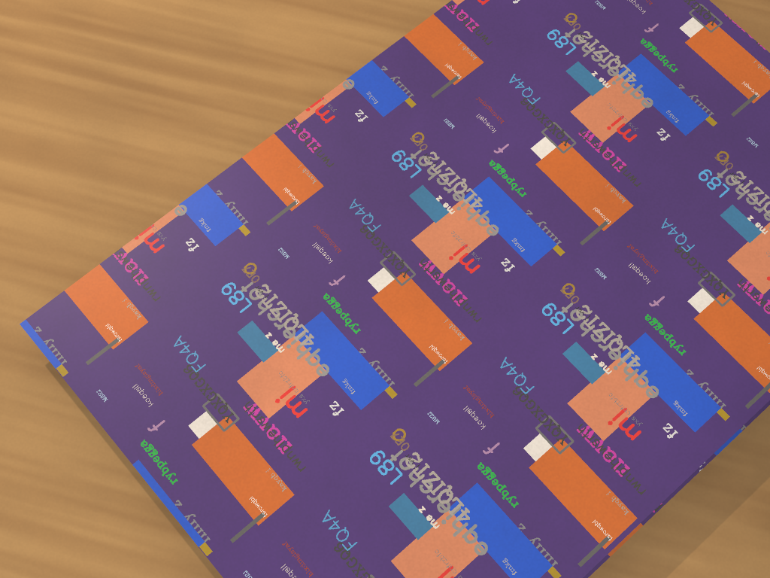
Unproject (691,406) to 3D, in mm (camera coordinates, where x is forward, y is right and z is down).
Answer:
(330, 90, 35)

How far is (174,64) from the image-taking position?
386 millimetres

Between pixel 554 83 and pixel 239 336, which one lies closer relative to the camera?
pixel 239 336

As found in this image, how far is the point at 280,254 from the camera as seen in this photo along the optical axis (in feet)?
1.14

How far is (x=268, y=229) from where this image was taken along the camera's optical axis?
35.0 centimetres

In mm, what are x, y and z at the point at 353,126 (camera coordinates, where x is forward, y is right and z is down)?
(363, -10, -52)

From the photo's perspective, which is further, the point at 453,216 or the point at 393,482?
the point at 453,216

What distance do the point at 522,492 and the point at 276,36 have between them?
0.18 m

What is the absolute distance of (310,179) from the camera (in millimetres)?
356

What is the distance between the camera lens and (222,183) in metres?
0.35

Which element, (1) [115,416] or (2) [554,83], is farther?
(2) [554,83]

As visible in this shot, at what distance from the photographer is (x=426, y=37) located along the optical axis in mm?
375

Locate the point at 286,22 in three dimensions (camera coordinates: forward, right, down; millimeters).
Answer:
(392, -34, -93)

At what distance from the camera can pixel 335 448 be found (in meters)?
0.33

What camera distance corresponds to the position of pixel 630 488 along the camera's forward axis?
322 mm

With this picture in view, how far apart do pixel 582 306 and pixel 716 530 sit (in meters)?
0.08

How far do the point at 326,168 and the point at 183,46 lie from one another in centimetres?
7.5

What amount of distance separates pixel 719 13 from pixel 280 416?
20.0cm

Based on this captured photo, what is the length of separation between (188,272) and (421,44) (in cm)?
10.9

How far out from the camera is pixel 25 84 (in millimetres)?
383
